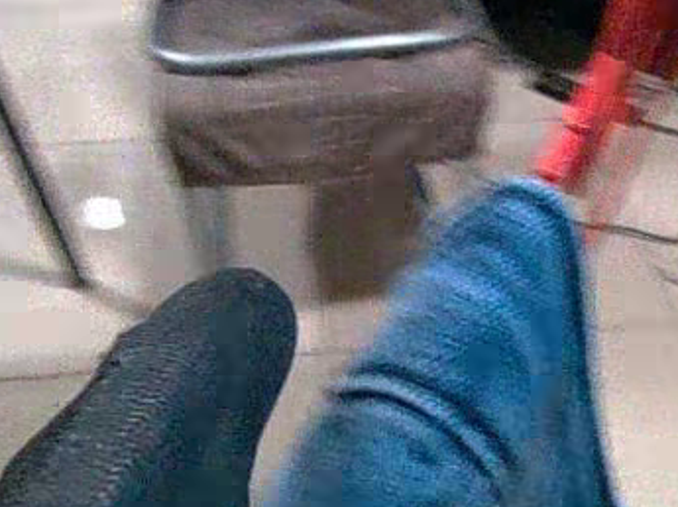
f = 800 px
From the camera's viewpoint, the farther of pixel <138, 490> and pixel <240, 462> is pixel <240, 462>.
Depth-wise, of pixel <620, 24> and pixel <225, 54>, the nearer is pixel <620, 24>.
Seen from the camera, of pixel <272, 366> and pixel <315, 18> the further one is pixel <315, 18>.
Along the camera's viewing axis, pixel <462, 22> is 100.5 cm out.
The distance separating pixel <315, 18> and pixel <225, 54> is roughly 14.5 cm.
